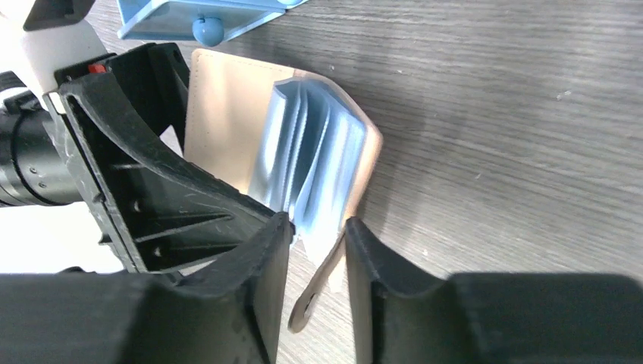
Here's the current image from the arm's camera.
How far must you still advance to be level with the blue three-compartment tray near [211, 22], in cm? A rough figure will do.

About 12 cm along the axis.

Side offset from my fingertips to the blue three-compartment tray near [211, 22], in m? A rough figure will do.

0.07 m to the left, more or less.

